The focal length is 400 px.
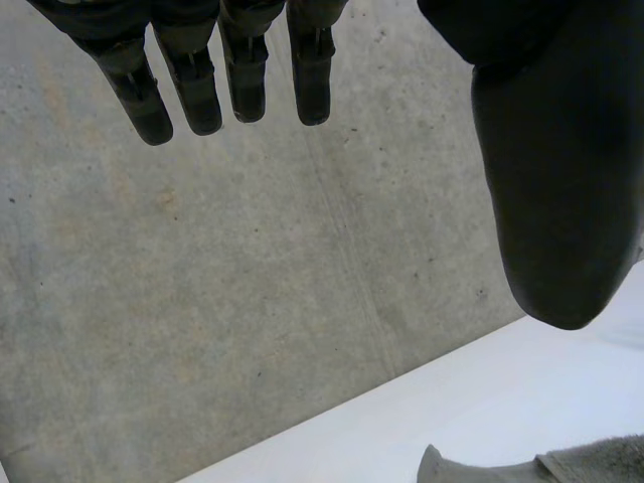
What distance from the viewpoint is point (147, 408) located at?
584 mm

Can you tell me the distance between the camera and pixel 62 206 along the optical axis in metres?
0.558

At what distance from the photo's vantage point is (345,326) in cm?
66.1

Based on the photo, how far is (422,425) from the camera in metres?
0.531

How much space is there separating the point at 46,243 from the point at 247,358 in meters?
0.333

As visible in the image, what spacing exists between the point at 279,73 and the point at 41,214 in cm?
41.1

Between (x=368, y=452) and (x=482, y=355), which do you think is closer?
(x=368, y=452)

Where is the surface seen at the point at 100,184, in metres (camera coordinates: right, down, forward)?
(-0.323, -0.088, 0.569)

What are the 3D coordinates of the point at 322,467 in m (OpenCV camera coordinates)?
(-0.001, 0.292, 0.514)

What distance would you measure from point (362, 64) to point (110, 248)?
0.503 meters

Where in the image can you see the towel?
(565, 465)

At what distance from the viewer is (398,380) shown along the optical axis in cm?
66.1

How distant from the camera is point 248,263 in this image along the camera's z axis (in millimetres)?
623

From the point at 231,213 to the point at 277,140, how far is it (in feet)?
0.459

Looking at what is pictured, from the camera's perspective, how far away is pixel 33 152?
54.8cm

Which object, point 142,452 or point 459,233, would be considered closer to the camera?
point 142,452

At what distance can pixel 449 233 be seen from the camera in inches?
27.99
